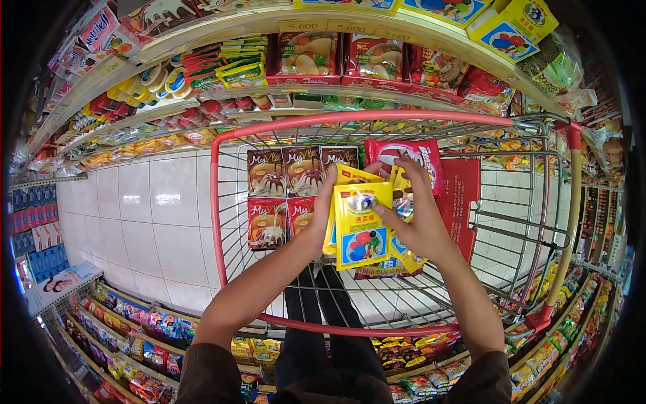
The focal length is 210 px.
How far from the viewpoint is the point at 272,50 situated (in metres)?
0.321

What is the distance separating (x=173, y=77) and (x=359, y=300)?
137.6cm

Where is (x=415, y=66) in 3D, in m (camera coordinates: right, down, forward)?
(0.172, -0.254, 0.310)

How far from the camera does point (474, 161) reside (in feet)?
1.186

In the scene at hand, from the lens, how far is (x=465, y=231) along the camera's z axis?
0.389 metres

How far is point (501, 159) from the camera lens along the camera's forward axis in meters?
0.910

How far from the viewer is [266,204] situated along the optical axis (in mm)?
478

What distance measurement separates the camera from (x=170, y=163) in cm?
98.1

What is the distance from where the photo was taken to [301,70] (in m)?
0.336

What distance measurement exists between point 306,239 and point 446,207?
1.154ft

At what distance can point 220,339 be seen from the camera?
0.222 m

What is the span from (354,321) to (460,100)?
829mm

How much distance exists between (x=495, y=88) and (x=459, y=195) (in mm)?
262

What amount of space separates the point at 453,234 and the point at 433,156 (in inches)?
7.89

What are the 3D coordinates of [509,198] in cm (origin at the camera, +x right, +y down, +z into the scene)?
(158.0, -0.3, 125.2)

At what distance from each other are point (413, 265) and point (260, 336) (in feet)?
3.362

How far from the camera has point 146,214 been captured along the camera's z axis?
1.044m

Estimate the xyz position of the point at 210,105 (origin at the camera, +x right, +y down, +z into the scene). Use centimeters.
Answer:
(-31.1, -25.1, 45.6)

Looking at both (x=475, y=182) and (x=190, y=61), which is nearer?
(x=190, y=61)

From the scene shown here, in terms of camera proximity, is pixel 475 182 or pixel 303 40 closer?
pixel 303 40
